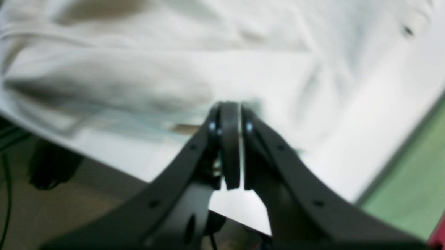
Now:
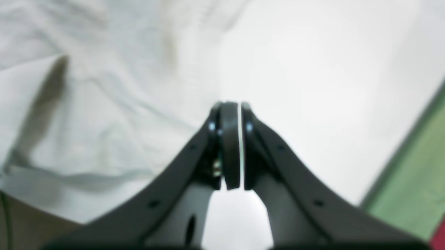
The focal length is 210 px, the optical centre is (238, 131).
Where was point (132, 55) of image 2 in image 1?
out of view
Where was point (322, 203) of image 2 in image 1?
on the gripper
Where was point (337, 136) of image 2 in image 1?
[369, 86]
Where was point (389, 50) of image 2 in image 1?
out of view
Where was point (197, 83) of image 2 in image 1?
[229, 8]
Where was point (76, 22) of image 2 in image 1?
out of view
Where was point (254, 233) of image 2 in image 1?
hidden
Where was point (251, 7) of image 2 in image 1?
out of view
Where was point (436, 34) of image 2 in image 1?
out of view
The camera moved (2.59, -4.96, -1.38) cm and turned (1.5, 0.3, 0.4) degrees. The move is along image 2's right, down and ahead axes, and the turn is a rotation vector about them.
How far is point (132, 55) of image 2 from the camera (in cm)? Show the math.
In image 1: out of view, so can't triangulate
Depth ≈ 15.9 cm
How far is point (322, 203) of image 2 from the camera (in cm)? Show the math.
In image 1: it moves with the camera, so can't triangulate
Depth ≈ 5.9 cm
